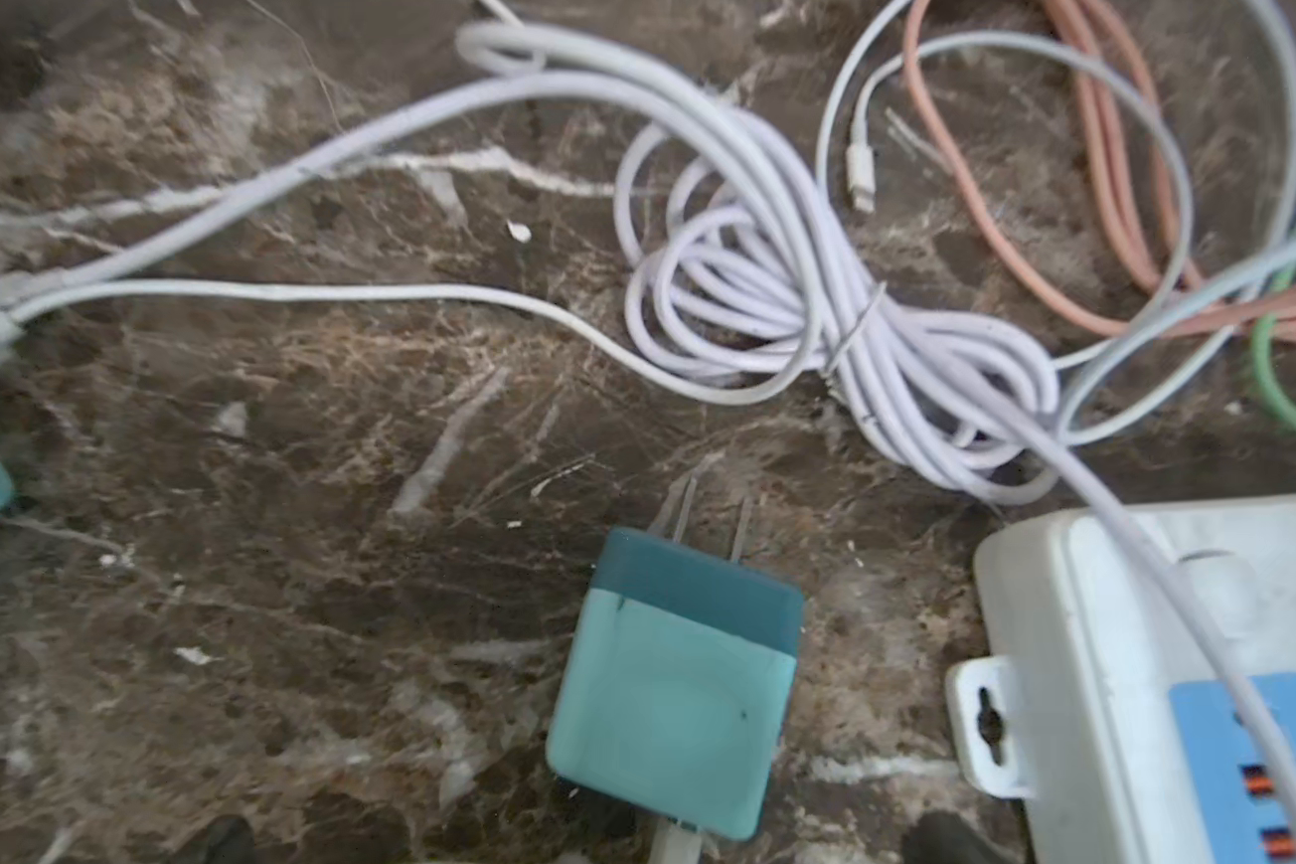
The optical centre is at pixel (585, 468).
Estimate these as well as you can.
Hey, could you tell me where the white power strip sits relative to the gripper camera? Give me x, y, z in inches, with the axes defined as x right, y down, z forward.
(4.2, 0.8, 5.1)
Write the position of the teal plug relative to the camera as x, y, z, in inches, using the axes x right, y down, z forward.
(0.7, 1.5, 4.8)
